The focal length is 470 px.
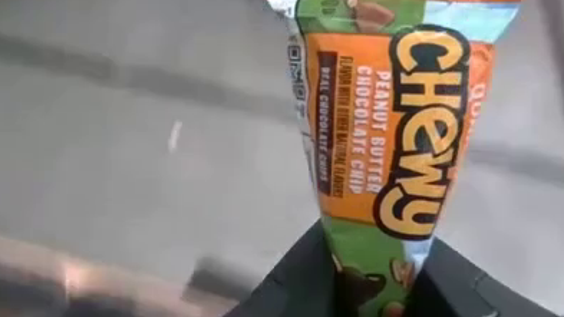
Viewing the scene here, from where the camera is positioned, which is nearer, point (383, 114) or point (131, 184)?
point (383, 114)

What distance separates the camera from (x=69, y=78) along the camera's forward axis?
6.826 ft

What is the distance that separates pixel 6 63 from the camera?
2.120 meters

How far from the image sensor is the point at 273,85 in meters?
2.134

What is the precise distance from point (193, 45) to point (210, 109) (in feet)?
1.644

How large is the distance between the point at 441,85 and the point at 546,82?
8.151 ft

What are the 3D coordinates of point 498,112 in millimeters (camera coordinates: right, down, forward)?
(961, -203, 1991)

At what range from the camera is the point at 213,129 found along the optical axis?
1.898m

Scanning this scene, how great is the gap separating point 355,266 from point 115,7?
2726 mm

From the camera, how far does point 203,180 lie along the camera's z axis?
67.46 inches

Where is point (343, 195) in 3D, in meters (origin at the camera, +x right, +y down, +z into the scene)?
(0.010, 0.006, 0.073)

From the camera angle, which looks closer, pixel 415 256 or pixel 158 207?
pixel 415 256

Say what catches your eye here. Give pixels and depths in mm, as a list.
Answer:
- green-and-orange granola bar (399,96): 65 mm

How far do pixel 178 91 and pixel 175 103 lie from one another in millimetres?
84

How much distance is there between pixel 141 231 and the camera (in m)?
1.548

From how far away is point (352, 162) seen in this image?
70mm

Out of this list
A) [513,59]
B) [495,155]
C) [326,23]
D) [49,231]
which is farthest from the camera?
[513,59]

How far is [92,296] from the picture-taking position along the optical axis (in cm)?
37.3
